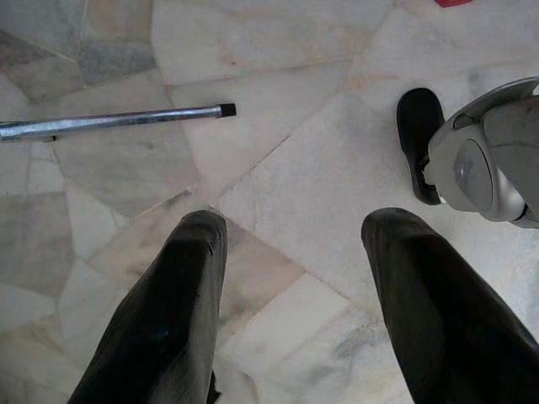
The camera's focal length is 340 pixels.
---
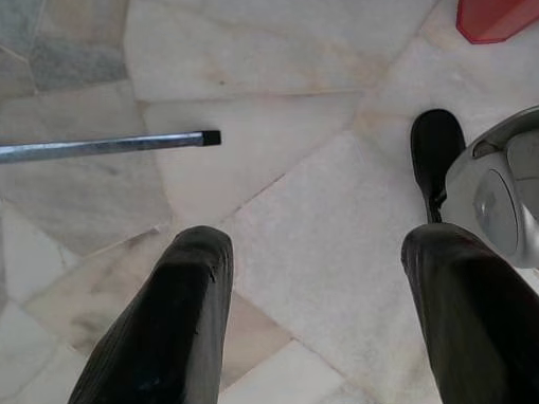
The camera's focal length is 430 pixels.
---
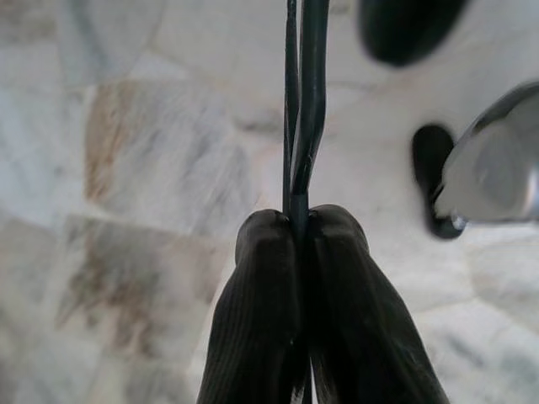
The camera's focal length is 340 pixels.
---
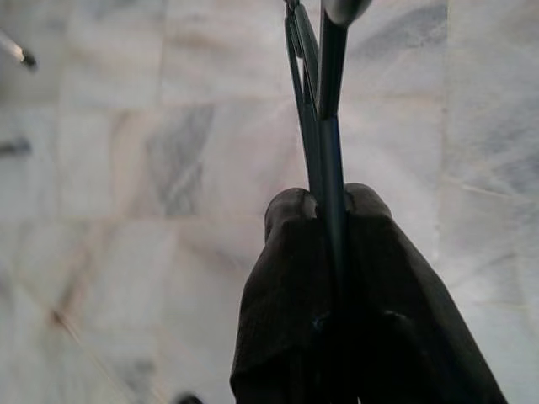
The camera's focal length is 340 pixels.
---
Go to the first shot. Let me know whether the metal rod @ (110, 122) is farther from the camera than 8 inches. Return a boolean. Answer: True
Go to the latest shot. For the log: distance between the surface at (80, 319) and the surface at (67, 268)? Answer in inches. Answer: Roughly 4.7 inches
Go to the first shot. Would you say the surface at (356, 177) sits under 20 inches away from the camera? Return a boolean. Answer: False
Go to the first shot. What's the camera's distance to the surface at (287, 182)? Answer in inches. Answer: Roughly 25.4 inches
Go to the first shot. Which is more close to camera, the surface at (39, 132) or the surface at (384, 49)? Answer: The surface at (39, 132)
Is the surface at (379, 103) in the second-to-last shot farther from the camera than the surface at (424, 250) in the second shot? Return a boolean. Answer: True
